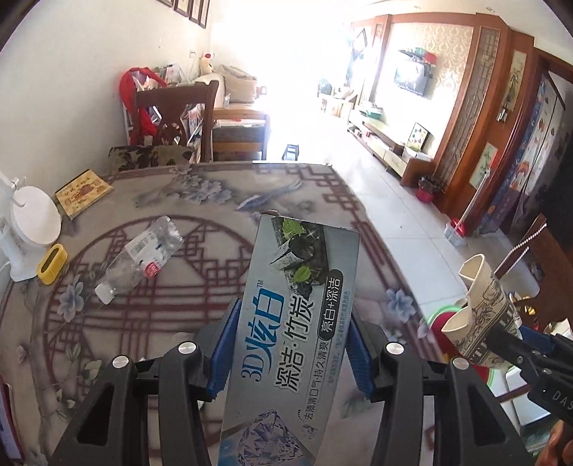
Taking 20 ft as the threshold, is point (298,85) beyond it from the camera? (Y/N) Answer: N.
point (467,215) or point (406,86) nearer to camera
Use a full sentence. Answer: Comparing point (467,215) with point (406,86), the nearer to the camera is point (467,215).
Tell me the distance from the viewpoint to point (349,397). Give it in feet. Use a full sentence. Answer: The camera sees point (349,397) at a depth of 0.8 ft.
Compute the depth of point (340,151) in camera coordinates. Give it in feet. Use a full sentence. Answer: Measured from the camera, point (340,151) is 9.4 ft away.
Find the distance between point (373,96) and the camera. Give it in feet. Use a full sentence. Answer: The distance from the camera to point (373,96) is 10.9 ft.
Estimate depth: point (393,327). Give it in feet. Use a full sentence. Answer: The depth at point (393,327) is 1.0 ft.
